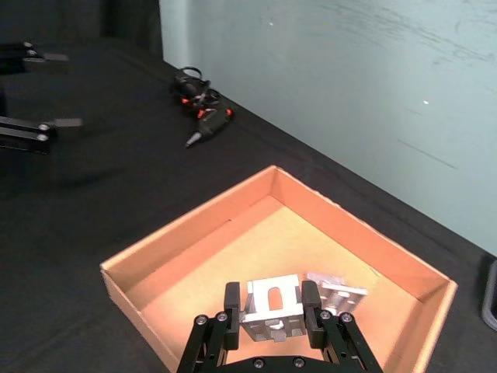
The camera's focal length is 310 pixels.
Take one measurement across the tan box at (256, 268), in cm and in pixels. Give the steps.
Real size ≈ 27.2 cm
Opposite edges: (101, 268), (436, 270)
Apparent size = √((436 - 101)² + (270 - 268)²) = 335 px
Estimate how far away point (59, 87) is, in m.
0.47
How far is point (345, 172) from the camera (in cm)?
41.9
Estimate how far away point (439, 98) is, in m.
0.55
